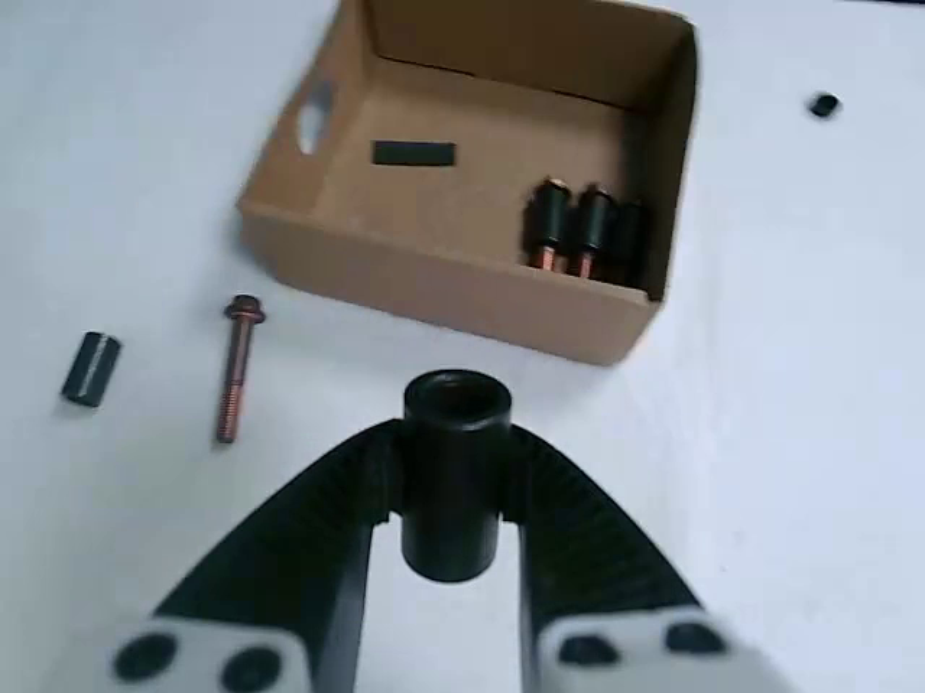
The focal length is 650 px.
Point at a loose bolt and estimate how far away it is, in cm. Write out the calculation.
Location: (239, 368)
Opposite edges: (235, 439), (246, 295)
Span in the image = sqrt((246 - 235)^2 + (439 - 295)^2) = 144 px
True span: about 7.2 cm
Distance = focal length * true span / span in the image = 650 * 7.2 / 144 = 32.5 cm
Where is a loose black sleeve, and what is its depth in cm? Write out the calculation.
Location: (91, 368)
Opposite edges: (77, 405), (105, 334)
Span in the image = sqrt((105 - 77)^2 + (405 - 334)^2) = 76 px
True span: about 3.7 cm
Distance = focal length * true span / span in the image = 650 * 3.7 / 76 = 31.6 cm
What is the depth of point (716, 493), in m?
0.31
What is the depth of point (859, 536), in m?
0.30
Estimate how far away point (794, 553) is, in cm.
29.8
